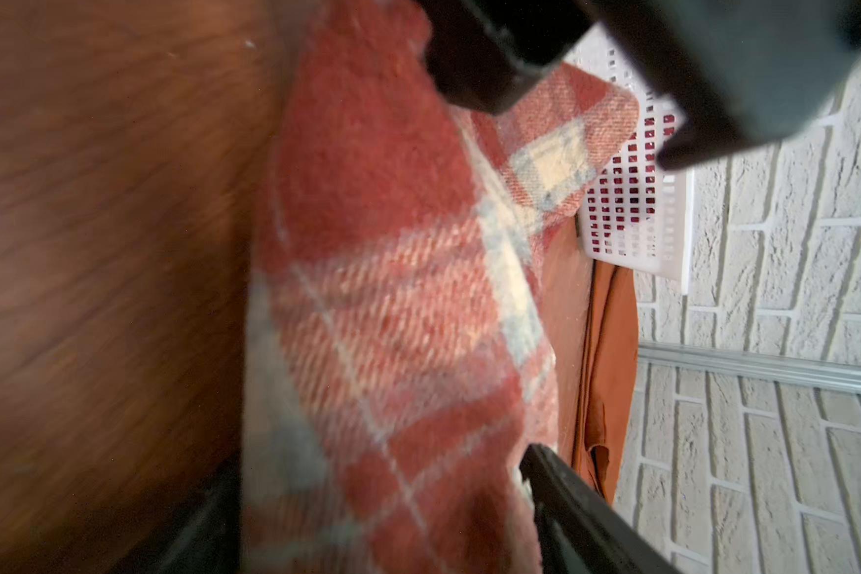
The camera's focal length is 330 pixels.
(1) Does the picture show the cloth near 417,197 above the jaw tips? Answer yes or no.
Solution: yes
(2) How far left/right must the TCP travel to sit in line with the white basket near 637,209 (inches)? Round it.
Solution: right: 10 inches
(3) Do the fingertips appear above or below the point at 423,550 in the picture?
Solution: above
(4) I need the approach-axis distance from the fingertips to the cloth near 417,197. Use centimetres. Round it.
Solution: 1 centimetre
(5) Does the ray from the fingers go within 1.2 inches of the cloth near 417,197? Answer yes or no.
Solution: no
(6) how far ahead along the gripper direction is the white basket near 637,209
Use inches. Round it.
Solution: 12 inches
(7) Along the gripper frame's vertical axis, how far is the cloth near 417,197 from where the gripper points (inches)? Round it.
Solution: up: 3 inches
